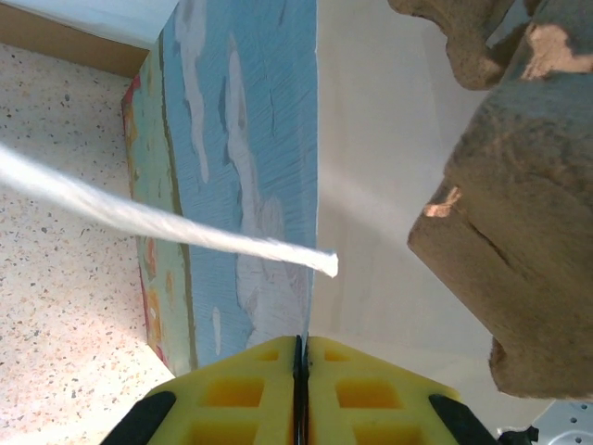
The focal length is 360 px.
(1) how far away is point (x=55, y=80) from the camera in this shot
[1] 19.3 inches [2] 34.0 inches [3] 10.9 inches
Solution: 3
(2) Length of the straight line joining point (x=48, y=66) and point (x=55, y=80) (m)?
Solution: 0.011 meters.
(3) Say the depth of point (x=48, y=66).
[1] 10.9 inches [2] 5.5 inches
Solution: 1
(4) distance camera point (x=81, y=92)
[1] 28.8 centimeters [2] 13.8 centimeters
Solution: 1
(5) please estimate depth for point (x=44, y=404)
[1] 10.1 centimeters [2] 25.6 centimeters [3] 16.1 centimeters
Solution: 2
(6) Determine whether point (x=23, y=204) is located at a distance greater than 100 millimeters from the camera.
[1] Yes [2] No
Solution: 1
